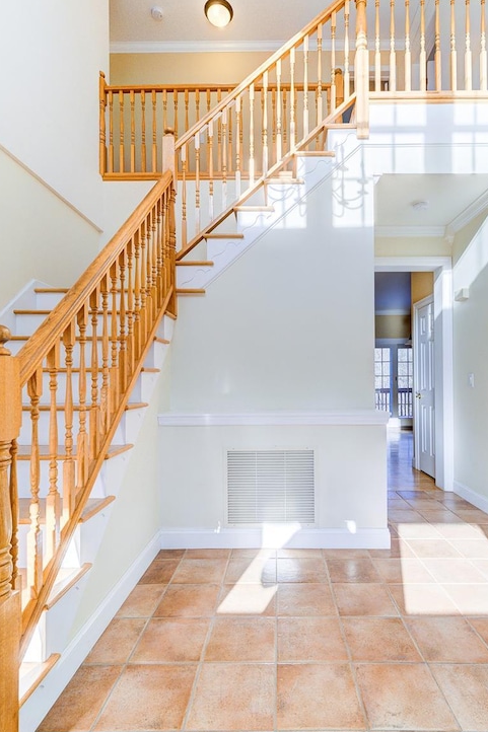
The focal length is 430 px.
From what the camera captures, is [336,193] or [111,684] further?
[336,193]

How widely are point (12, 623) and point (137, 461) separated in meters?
1.22

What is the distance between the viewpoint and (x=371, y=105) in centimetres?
292

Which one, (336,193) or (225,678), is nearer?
(225,678)

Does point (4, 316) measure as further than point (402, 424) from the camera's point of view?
No

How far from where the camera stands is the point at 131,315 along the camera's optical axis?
2.30 m

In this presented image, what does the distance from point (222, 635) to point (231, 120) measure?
4.87 metres

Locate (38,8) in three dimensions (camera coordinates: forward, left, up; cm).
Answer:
(311, 138, 242)

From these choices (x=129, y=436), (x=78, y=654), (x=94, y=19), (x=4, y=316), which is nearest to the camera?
(x=78, y=654)

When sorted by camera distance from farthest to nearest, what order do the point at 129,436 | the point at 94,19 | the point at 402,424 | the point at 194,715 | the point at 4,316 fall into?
the point at 402,424 > the point at 94,19 > the point at 4,316 > the point at 129,436 > the point at 194,715

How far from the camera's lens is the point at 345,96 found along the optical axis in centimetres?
301

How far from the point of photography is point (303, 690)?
1479 mm

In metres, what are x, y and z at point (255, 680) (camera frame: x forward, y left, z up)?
(1.54, -0.04, -1.16)

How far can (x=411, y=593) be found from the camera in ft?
6.94

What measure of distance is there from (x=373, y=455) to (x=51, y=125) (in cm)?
328

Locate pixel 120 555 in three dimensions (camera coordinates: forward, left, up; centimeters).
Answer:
(215, 61, -94)

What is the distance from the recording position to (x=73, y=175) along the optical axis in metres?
3.60

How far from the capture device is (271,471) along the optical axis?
2.83m

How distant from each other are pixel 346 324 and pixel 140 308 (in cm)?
133

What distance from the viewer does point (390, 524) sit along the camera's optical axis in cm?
316

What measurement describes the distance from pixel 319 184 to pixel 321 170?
9cm

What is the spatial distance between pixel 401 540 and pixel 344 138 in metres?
2.76

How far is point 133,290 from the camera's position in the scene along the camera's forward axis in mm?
2417
